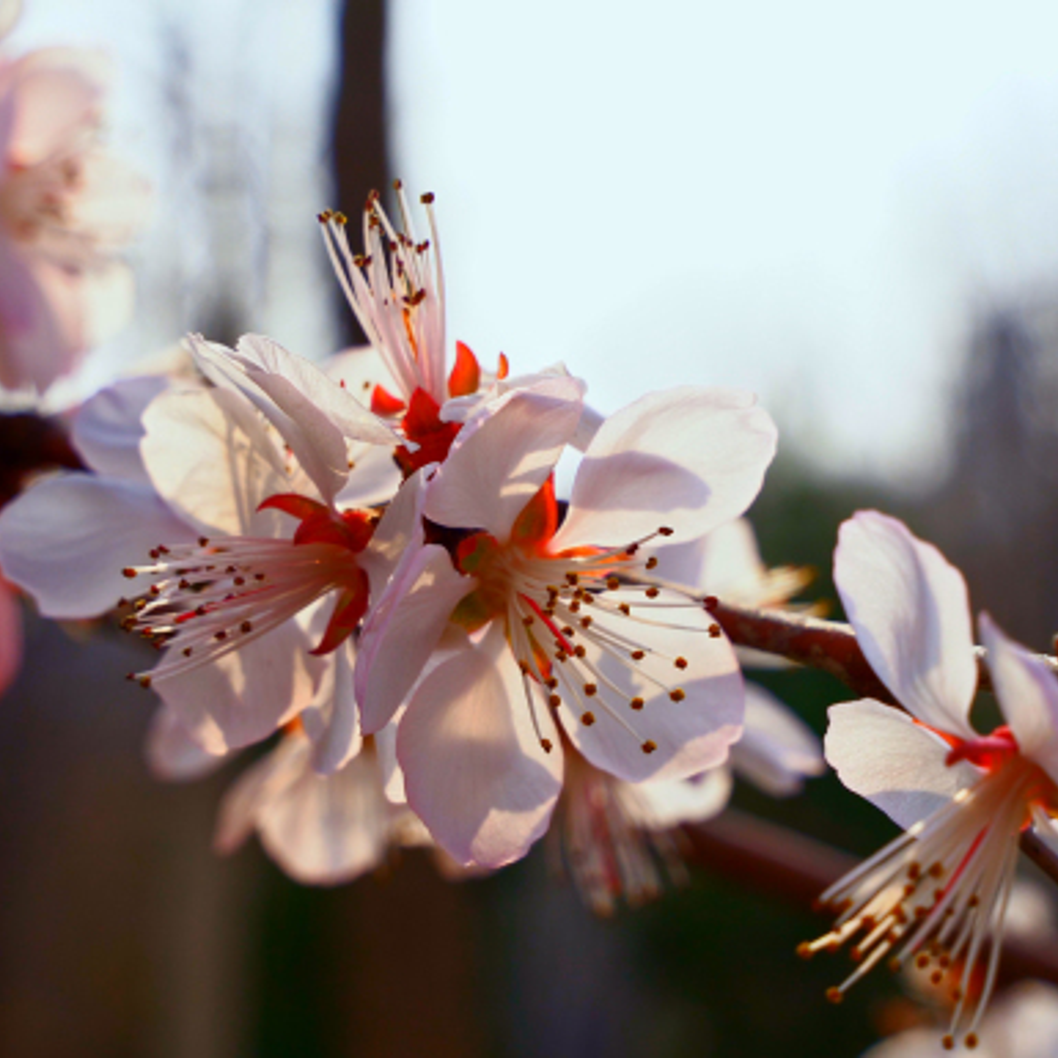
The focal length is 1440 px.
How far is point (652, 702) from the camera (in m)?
0.071
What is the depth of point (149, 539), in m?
0.075
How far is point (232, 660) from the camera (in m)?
0.073
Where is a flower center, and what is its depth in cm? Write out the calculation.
Pixel: (943, 883)
Opposite edges: (839, 1001), (1023, 757)
Apparent size = sqrt((1023 - 839)**2 + (1001 - 757)**2) = 306 px
Physical size ~ 1.5 cm
Distance = focal length * physical size / apparent size = 1440 * 1.5 / 306 = 7.1 cm
